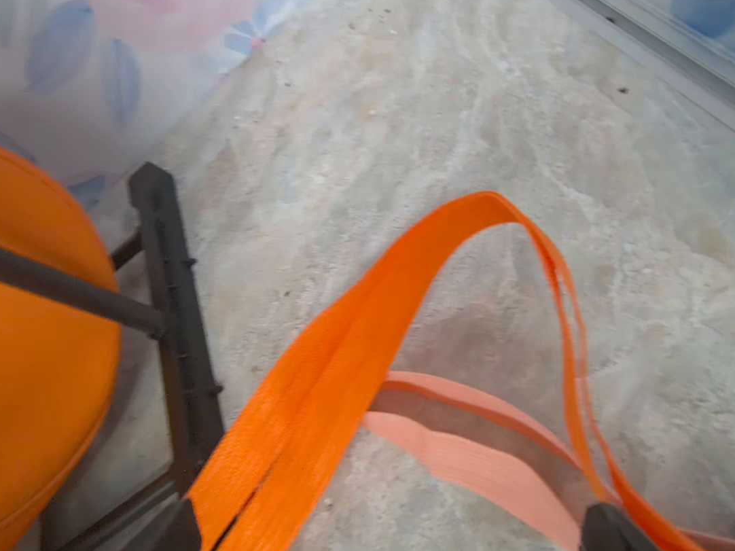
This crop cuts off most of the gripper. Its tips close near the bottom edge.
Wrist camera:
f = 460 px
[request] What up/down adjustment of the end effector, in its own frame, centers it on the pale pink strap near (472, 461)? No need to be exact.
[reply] 0.08 m down.
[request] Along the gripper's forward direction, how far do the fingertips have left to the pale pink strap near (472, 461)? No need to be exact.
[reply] About 0.08 m.
